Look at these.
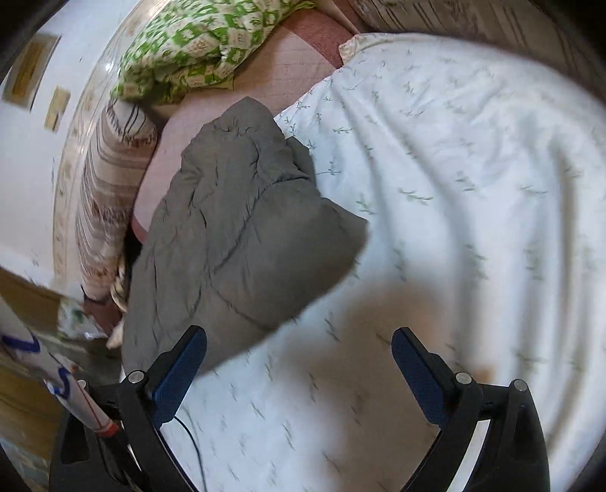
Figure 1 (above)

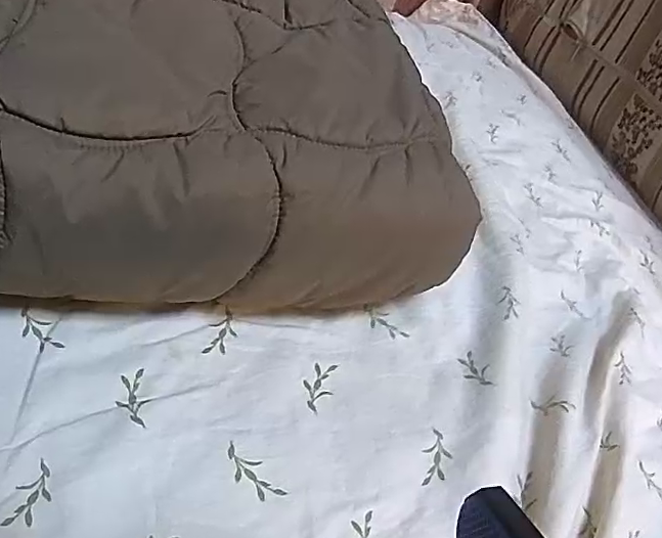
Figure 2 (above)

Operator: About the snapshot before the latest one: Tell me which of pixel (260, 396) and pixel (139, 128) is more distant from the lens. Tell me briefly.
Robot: Pixel (139, 128) is further away.
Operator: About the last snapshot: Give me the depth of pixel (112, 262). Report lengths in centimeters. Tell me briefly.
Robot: About 20.8 cm from the camera.
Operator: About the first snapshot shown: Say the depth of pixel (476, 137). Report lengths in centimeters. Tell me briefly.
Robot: It's roughly 12.9 cm from the lens.
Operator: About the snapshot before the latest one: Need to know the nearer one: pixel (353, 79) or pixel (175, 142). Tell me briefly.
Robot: I'd say pixel (353, 79).
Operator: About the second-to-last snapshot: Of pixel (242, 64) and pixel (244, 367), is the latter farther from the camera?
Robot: No
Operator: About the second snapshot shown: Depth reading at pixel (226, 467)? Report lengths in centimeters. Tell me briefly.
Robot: It's roughly 21.4 cm from the lens.
